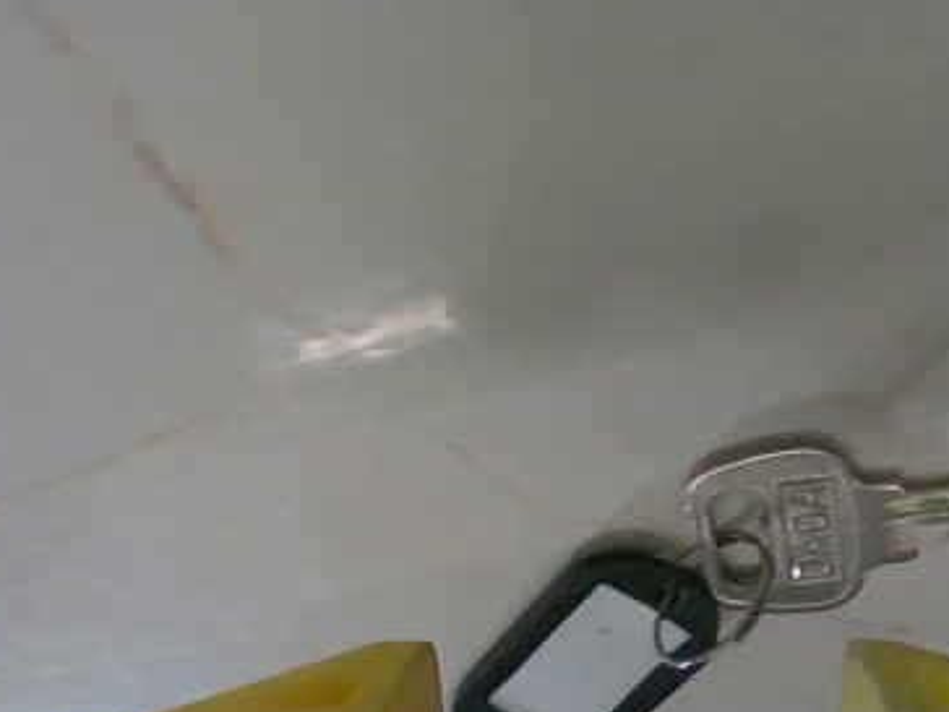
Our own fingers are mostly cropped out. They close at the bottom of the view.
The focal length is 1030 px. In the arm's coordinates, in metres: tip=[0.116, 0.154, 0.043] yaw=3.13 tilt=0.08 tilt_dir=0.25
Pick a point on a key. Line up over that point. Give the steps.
Key: pixel (846, 517)
Spot straight below the gripper: (663, 478)
Offset right in the picture ~ 0.022 m
Offset up in the picture ~ -0.004 m
Picture right, in the arm's axes = (cos(yaw), sin(yaw)) = (cos(3.13), sin(3.13)) = (-1.000, 0.012)
Picture up, in the arm's axes = (-sin(yaw), cos(yaw)) = (-0.012, -1.000)
Move = offset right * picture right + offset up * picture up = 0.022 * (-1.000, 0.012) + (-0.004) * (-0.012, -1.000) = (-0.022, 0.004) m
Target = tip + move = (0.116, 0.154) + (-0.022, 0.004) = (0.094, 0.158) m
Length of the move = sqrt((-0.022)**2 + 0.004**2) = 0.022 m
Lined up to begin with (within 0.02 m)? 0.022 >= 0.02, so no
